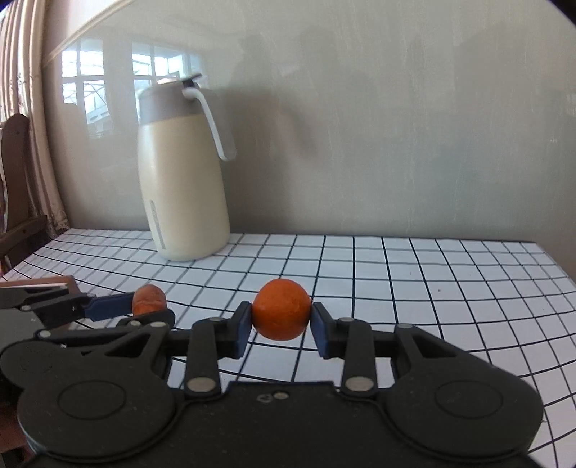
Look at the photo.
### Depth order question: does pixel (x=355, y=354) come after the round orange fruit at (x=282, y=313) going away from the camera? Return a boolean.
false

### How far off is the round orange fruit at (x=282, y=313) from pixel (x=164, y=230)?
31.0 cm

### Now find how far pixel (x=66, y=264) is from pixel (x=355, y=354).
59.0 cm

